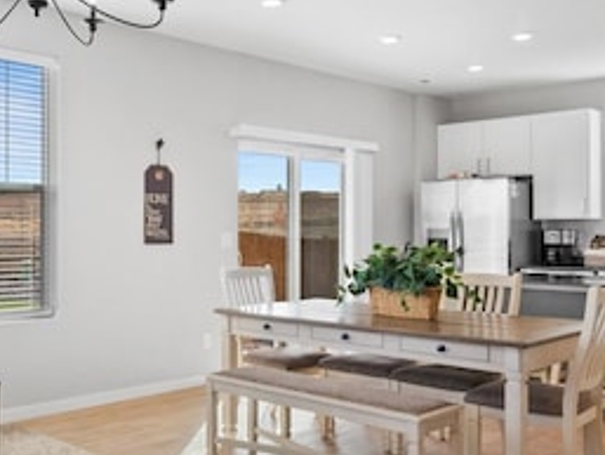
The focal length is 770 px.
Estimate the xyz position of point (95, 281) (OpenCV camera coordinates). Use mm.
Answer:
(-1423, 370, 5106)

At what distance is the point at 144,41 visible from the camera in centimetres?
545

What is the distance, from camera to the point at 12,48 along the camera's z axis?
461 cm

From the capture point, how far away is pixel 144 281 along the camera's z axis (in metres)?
5.47

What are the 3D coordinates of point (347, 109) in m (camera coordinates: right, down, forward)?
(0.38, -1.12, 7.48)

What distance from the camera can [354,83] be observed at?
7.60 metres

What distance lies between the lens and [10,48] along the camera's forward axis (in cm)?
460

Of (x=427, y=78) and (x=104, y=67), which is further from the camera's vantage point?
(x=427, y=78)

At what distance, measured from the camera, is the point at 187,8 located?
16.4ft

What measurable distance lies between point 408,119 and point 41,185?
4.59 metres

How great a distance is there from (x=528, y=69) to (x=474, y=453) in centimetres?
443

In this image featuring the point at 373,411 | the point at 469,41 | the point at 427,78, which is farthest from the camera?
the point at 427,78

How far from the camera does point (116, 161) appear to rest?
17.2 ft

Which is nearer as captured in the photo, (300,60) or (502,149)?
(300,60)

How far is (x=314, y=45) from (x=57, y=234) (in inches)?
102

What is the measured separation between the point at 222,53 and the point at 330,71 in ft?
4.60

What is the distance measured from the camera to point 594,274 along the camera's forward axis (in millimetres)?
7110

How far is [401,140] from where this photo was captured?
8.31 meters

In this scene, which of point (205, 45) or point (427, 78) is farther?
point (427, 78)

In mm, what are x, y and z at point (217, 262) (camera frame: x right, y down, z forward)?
(-691, 278, 6078)

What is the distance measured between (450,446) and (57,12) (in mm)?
3530

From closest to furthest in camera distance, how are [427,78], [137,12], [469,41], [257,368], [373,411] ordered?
[373,411] → [257,368] → [137,12] → [469,41] → [427,78]

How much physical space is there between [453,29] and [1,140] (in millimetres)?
3298
